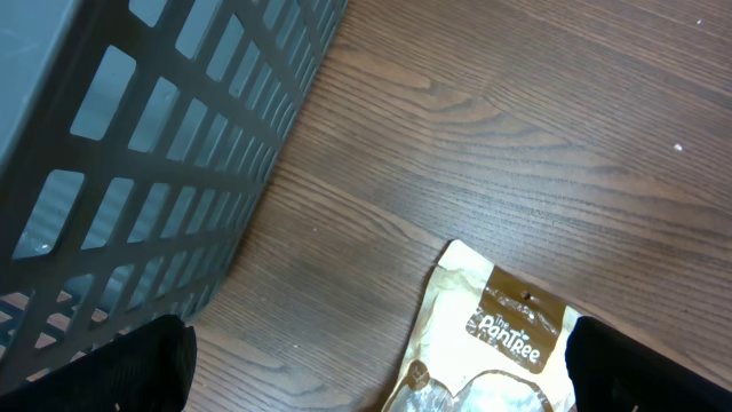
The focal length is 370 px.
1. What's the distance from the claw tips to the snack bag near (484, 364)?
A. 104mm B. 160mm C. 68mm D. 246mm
D
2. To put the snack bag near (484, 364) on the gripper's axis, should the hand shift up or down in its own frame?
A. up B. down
B
